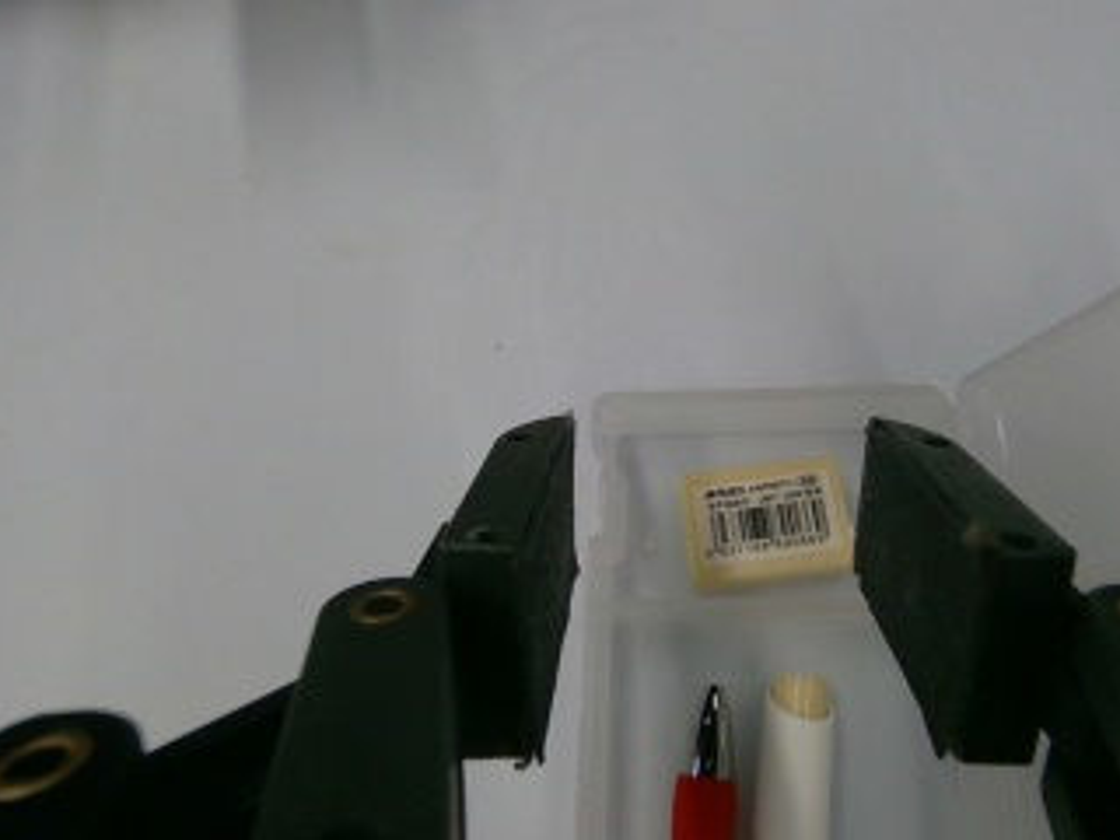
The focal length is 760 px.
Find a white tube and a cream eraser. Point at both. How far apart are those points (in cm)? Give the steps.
White tube: pixel (799, 750), depth ~ 13.5 cm
Cream eraser: pixel (768, 519), depth ~ 14.8 cm
Gap in the image plane ~ 4.0 cm
Depth gap = 14.8 - 13.5 = 1.3 cm
Straight-line distance = sqrt(gap in the image plane**2 + depth gap**2) = sqrt(4.0**2 + 1.3**2) = 4.2 cm
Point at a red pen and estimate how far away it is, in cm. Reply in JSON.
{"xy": [705, 789], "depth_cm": 13.3}
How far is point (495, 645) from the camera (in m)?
0.07
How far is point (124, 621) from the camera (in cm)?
16.7
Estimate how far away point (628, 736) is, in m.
0.15
